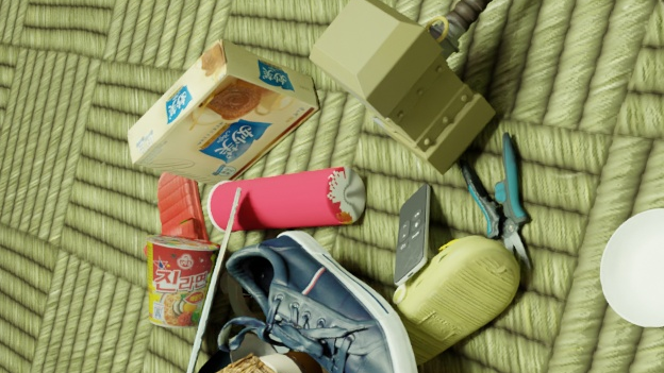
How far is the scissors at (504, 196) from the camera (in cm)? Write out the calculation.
Edges: (505, 132), (528, 266)
True span across the line of sight ≈ 13.9 cm
Apparent span = √((528 − 505)² + (266 − 132)²) = 136 px
Focal length ≈ 980 px
Distance = focal length × true span / apparent span = 980 × 13.9 / 136 = 100.2 cm
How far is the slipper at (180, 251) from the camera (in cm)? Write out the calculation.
Edges: (194, 180), (164, 326)
True span across the line of sight ≈ 21.1 cm
Apparent span = √((194 − 164)² + (326 − 180)²) = 149 px
Distance = focal length × true span / apparent span = 980 × 21.1 / 149 = 138.8 cm
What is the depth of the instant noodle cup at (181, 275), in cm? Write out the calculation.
Edges: (179, 237), (179, 327)
True span across the line of sight ≈ 11.9 cm
Apparent span = 327 − 237 = 90 px
Distance = focal length × true span / apparent span = 980 × 11.9 / 90 = 129.6 cm
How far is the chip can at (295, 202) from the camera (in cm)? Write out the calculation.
Edges: (206, 208), (365, 193)
True span across the line of sight ≈ 19.8 cm
Apparent span = √((365 − 206)² + (208 − 193)²) = 160 px
Distance = focal length × true span / apparent span = 980 × 19.8 / 160 = 121.3 cm
